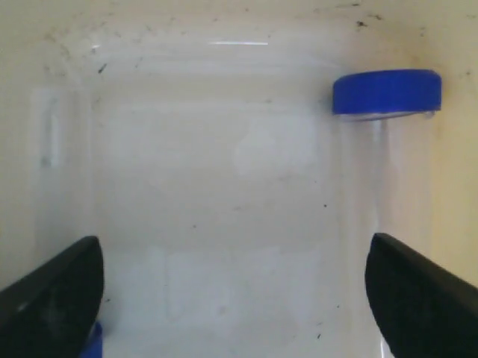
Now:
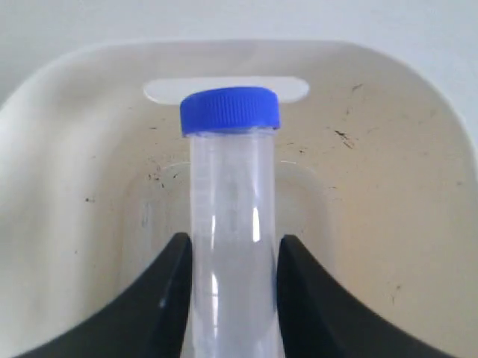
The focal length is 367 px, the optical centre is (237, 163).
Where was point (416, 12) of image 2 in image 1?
out of view
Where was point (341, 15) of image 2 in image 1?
out of view
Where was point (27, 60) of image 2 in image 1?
out of view
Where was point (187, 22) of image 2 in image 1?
out of view
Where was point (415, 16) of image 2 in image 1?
out of view
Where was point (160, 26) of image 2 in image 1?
out of view
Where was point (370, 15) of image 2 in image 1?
out of view
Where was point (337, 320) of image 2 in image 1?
on the gripper
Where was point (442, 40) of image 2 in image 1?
out of view
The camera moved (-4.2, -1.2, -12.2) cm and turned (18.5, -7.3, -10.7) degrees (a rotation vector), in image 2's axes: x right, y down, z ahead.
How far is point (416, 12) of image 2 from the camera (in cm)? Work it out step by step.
In image 1: out of view, so can't triangulate
Depth by eye ≈ 29.0 cm
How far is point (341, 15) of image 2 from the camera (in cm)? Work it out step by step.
In image 1: out of view, so can't triangulate
Depth by eye ≈ 28.8 cm
